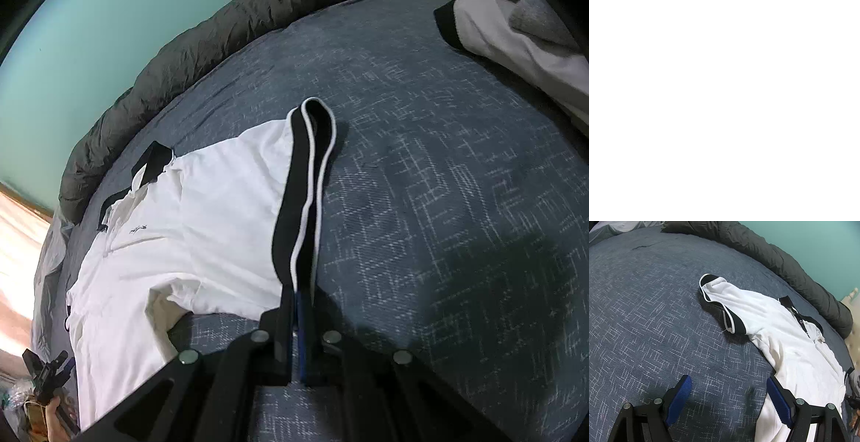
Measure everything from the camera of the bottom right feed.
Question: What's the z-distance of the white polo shirt @ (792, 347) from the camera?
Answer: 22.7 centimeters

Question: Of the bed @ (641, 308) and point (819, 403), is the latter farther from the camera? Yes or no?
Answer: yes

Question: Is point (765, 359) less than 8 centimeters out from the lens? Yes or no?
Answer: no

